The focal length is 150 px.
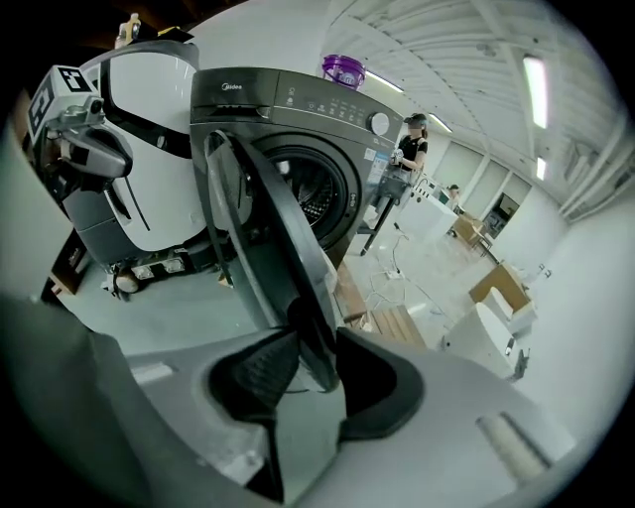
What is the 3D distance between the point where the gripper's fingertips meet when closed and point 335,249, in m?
0.595

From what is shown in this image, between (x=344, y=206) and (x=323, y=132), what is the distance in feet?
0.862

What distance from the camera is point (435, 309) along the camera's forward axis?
126.5cm

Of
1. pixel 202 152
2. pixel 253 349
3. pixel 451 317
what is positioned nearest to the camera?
pixel 253 349

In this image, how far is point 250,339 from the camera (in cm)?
6.7

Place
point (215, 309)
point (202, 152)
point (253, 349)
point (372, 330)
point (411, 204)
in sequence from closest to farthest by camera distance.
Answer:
1. point (253, 349)
2. point (202, 152)
3. point (215, 309)
4. point (372, 330)
5. point (411, 204)

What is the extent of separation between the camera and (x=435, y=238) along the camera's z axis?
2.434 metres

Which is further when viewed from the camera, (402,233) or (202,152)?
(402,233)

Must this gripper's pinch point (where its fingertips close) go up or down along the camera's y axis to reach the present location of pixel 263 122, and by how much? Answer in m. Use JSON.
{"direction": "up", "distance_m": 0.357}

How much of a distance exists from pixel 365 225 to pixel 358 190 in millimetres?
925

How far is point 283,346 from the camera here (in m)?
0.081

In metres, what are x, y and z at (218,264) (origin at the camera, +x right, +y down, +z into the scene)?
(-0.568, 0.065, 0.757)

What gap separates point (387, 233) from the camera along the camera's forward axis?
207.3cm

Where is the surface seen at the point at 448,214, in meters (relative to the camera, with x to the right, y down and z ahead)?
(2.297, -0.677, 2.110)

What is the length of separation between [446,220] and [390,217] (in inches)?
42.85

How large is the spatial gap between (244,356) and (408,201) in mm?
3281

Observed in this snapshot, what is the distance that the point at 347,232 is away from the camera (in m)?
0.629

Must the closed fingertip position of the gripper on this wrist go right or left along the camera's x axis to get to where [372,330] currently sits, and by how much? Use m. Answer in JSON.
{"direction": "right", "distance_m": 0.325}

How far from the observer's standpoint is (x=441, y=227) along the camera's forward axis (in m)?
2.279

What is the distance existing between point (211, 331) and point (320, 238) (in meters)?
0.647

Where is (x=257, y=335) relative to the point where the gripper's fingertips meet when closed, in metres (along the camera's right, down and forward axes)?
(-0.027, -0.007, -0.033)

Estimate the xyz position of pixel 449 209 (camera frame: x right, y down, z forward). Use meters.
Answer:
(2.558, -0.845, 2.310)

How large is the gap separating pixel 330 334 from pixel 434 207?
3051 mm

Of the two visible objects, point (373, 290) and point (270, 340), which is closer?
point (270, 340)

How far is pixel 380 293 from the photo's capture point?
126.5 cm

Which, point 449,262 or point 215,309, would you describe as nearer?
point 215,309

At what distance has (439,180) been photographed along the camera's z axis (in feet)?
13.098
